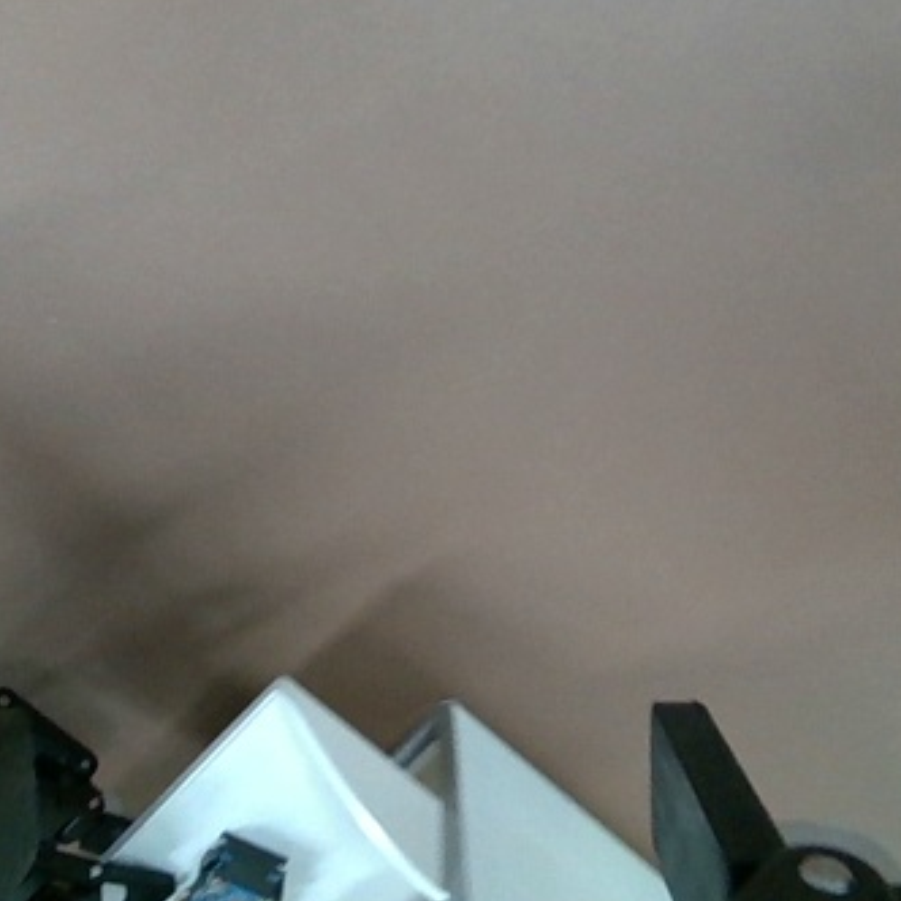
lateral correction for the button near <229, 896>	left: 2.5 inches
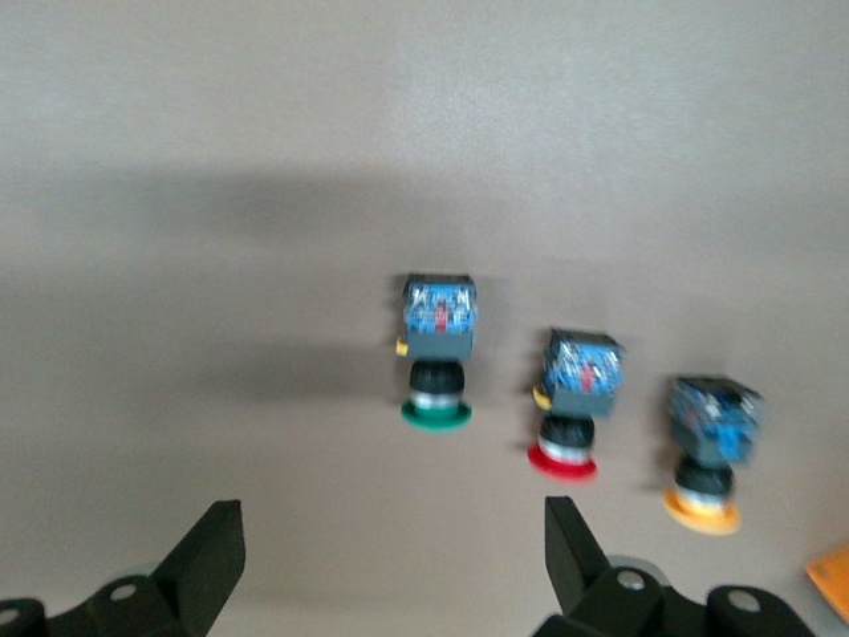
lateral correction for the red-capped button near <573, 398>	right: 3.4 inches
